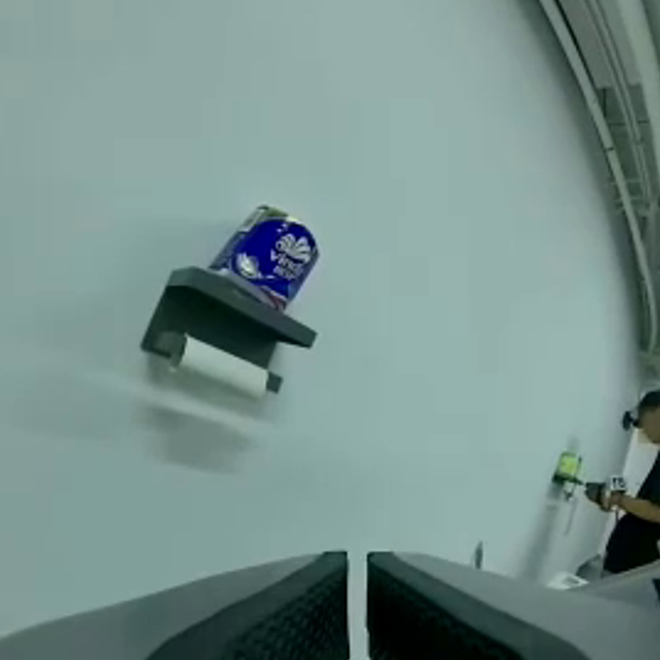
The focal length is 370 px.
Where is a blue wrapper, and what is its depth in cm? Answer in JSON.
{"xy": [272, 259], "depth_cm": 38.7}
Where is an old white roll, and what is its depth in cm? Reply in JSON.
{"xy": [222, 373], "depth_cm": 37.2}
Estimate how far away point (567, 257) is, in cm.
127.4
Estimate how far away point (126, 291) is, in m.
0.373
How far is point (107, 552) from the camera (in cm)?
38.9
